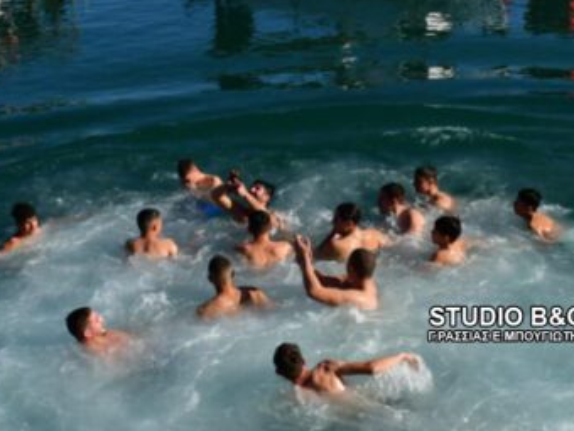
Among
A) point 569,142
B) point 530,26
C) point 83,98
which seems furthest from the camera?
point 530,26

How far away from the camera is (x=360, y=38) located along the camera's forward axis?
75.1 ft

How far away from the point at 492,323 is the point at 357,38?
13.0 metres

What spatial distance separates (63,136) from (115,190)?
2.66m

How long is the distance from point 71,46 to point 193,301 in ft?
43.3

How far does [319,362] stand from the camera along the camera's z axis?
33.0 ft

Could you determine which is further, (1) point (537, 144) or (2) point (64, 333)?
(1) point (537, 144)

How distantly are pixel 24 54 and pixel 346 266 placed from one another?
1369 centimetres

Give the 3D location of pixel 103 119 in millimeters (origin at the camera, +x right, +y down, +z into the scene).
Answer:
(-3308, -1754, 17985)

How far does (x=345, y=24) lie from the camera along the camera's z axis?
2428cm

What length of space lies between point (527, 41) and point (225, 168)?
9179mm

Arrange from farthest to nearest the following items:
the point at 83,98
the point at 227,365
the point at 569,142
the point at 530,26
the point at 530,26 → the point at 83,98 → the point at 569,142 → the point at 227,365

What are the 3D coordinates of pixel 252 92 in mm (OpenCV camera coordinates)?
(-665, -2403, 19069)

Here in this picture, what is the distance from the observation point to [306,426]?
964cm

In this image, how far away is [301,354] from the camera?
33.0 ft

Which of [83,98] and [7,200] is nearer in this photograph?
[7,200]

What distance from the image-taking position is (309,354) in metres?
10.7

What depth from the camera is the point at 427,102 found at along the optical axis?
17.7 m

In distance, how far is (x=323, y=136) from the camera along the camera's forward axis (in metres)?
16.6

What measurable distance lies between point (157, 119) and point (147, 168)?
7.35 ft

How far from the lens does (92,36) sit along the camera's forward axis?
2429 centimetres

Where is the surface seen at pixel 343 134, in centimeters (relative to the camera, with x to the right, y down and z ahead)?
(96, -138, 1654)
